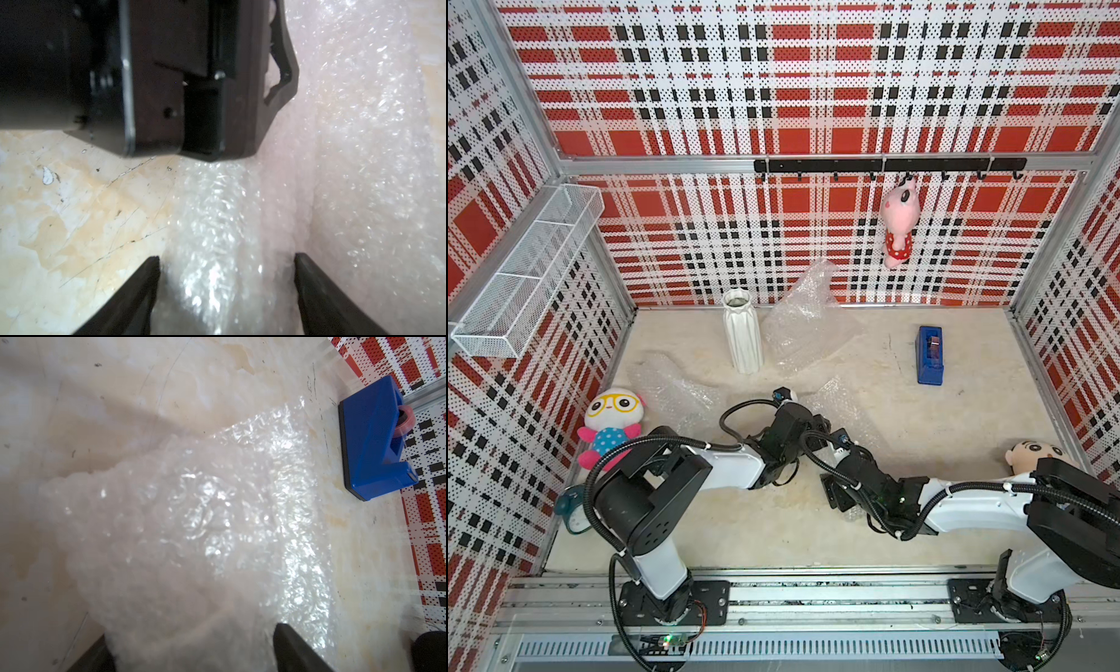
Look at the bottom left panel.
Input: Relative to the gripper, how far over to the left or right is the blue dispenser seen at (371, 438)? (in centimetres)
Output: 24.2 to the right
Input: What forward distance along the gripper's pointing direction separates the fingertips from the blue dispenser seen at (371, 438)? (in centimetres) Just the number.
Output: 24.0
